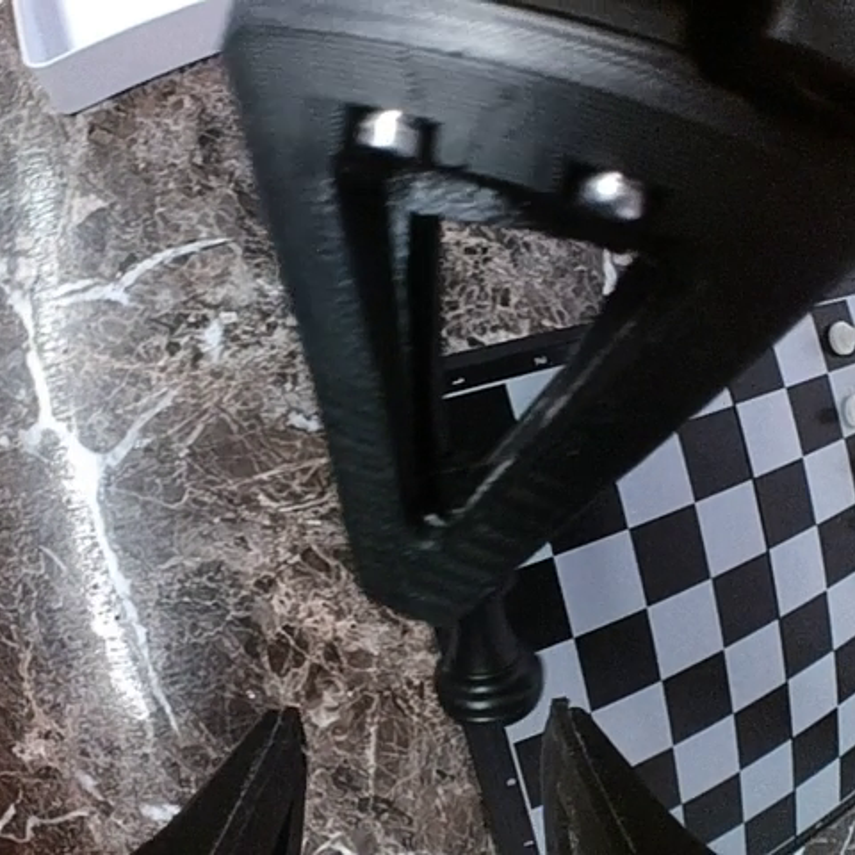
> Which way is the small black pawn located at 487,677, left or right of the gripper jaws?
Easy: right.
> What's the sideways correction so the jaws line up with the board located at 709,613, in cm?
My estimate is 11.4 centimetres right.
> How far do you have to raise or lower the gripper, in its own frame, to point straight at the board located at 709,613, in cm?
Go 7.2 centimetres down.
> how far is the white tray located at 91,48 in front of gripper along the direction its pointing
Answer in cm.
15.9 centimetres forward.
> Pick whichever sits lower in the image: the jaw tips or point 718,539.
The jaw tips are lower in the image.
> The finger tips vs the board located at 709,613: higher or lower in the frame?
The finger tips are lower in the frame.
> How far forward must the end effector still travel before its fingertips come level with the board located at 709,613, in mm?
About 103 millimetres.
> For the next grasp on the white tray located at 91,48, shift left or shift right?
Left for the white tray located at 91,48.
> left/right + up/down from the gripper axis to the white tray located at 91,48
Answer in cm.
It's 12.6 centimetres left and 14.1 centimetres up.
